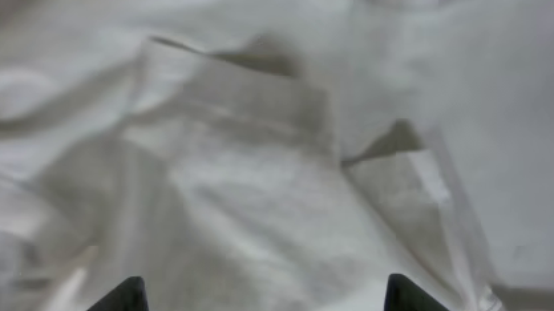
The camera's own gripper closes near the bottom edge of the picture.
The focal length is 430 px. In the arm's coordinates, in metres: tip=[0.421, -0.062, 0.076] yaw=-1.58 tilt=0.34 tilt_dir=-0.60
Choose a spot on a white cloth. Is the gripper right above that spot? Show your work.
White cloth: at (113, 158)
Spot straight below the gripper: (227, 191)
Offset right in the image ≈ -0.045 m
Offset up in the image ≈ 0.016 m
Image right, in the arm's axes = (cos(yaw), sin(yaw)) = (cos(-1.58), sin(-1.58)) = (-0.009, -1.000)
Image up, in the arm's axes = (-sin(yaw), cos(yaw)) = (1.000, -0.009)
Move = offset right × image right + offset up × image up = -0.045 × (-0.009, -1.000) + 0.016 × (1.000, -0.009) = (0.016, 0.045) m
Target = tip + move = (0.421, -0.062) + (0.016, 0.045) = (0.437, -0.017) m
Length of the move = √(0.016² + 0.045²) = 0.048 m
Lined up (within 0.02 m)? 0.048 ≥ 0.02, so no
